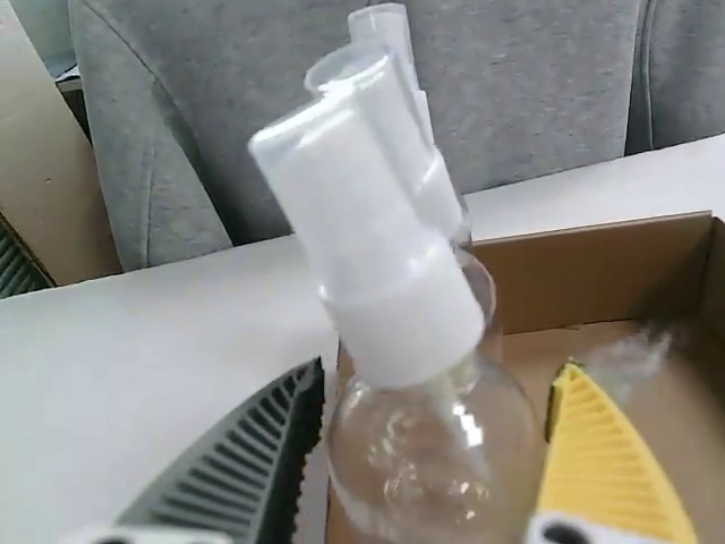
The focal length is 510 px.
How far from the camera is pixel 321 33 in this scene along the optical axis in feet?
1.144

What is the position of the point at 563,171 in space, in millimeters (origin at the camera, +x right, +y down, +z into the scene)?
(161, -83, 414)

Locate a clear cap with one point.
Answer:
(385, 34)

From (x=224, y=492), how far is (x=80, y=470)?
20.8 centimetres

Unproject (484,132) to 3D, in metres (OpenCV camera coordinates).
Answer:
(0.093, -0.111, 0.398)

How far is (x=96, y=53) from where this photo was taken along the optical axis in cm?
35.2

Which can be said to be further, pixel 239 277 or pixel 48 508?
pixel 239 277

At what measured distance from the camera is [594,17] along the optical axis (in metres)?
0.355

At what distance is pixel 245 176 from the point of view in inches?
15.90

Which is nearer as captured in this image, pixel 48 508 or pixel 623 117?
pixel 48 508

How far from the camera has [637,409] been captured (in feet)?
0.696

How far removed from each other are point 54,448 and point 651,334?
30.2cm

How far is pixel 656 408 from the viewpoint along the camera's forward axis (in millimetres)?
210

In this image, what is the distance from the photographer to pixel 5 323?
1.210ft

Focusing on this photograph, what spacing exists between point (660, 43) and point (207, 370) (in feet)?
1.324

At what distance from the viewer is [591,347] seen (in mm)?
249

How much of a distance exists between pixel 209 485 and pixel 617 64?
0.405 metres
